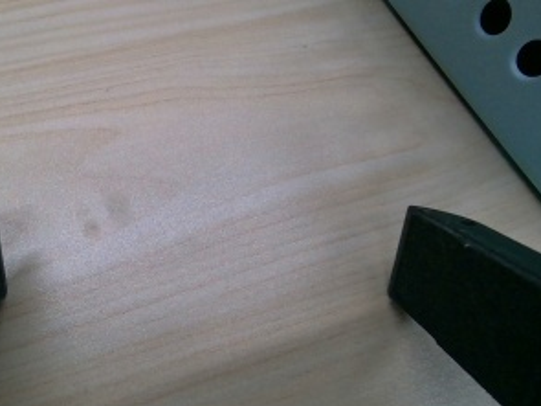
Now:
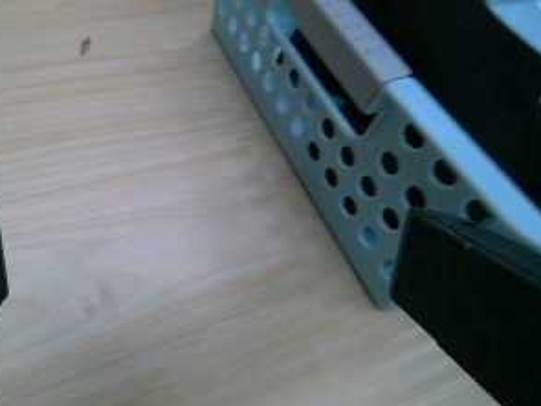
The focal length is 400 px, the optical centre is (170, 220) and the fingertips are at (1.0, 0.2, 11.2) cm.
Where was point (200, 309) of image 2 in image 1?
[268, 231]
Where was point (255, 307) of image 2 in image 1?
[359, 231]
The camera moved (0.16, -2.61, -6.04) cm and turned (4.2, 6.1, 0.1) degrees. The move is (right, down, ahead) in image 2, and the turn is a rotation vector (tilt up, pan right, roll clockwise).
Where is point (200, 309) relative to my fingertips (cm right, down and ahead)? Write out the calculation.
In image 1: (268, 231)
Lens distortion: small
Without the rotation = (268, 231) rotated by (-4.2, -6.1, -0.1) degrees = (224, 260)
Parallax in y = 260 − 309 = -49 px
Pixels from centre = 260 − 220 = 40 px
Depth = (focal length × move down − pixels from centre × move ahead) / parallax = (400 × (-2.61) − 40 × (-6.04)) / (-49) = (-1044 − (-241.6)) / (-49) = -802.4 / (-49) = 16.4 cm
Right of the camera = (x − centre x) × depth / focal length = (200 − 170) × 16.4 / 400 = 1.2 cm
Down from the camera = (y − centre y) × depth / focal length = (309 − 220) × 16.4 / 400 = 3.6 cm
From the fingertips = (right, down, depth) − fingertips = (1.2, 3.6, 16.4) − (1.0, 0.2, 11.2) = (0.2, 3.4, 5.2) cm
Between the fingers? no
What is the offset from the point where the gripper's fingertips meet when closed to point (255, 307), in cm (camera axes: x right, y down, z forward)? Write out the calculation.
In image 1: (359, 231)
Lens distortion: small
Without the rotation = (359, 231) rotated by (-4.2, -6.1, -0.1) degrees = (310, 259)
Parallax in x = 310 − 255 = 55 px
Pixels from centre = 310 − 170 = 140 px
Depth = (focal length × move right − pixels from centre × move ahead) / parallax = (400 × 0.16 − 140 × (-6.04)) / 55 = (64 − (-845.6)) / 55 = 909.6 / 55 = 16.5 cm
Right of the camera = (x − centre x) × depth / focal length = (255 − 170) × 16.5 / 400 = 3.5 cm
Down from the camera = (y − centre y) × depth / focal length = (307 − 220) × 16.5 / 400 = 3.6 cm
From the fingertips = (right, down, depth) − fingertips = (3.5, 3.6, 16.5) − (1.0, 0.2, 11.2) = (2.5, 3.4, 5.3) cm
Between the fingers? no
